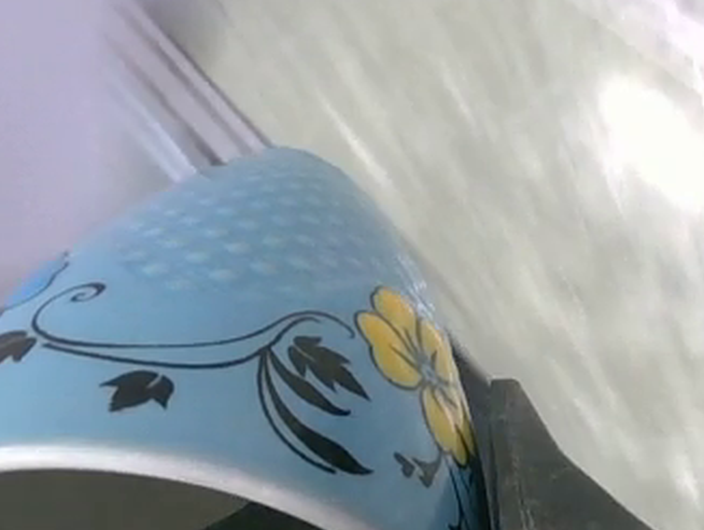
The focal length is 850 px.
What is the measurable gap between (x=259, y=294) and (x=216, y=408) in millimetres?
21

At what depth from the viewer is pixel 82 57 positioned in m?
0.71

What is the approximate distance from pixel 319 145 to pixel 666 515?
31.2cm

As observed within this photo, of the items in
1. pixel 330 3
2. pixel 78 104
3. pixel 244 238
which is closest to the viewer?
pixel 244 238

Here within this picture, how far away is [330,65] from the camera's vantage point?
1.794ft

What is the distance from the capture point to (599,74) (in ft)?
1.34

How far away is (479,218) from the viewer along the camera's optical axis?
474mm

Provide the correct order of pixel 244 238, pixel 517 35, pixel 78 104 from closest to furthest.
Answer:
pixel 244 238 → pixel 517 35 → pixel 78 104

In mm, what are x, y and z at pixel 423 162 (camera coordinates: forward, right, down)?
(500, 43, -60)

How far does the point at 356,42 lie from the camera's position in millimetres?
528

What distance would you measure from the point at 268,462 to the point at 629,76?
0.36 meters

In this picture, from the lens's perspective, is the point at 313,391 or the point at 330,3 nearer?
the point at 313,391

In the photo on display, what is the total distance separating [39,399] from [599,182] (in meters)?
0.37

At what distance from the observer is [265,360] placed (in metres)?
0.09

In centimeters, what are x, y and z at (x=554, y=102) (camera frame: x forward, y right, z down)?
(42.9, 10.4, -8.4)

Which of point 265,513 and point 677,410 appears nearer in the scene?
point 265,513

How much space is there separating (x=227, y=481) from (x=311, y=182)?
0.07 metres

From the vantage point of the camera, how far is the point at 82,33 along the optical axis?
0.70 metres

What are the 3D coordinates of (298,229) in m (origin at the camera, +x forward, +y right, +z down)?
(0.120, -0.007, -0.005)

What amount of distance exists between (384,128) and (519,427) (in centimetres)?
42.0

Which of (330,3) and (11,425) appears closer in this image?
(11,425)

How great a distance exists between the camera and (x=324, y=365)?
93 millimetres

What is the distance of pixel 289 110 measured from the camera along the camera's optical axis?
0.58m
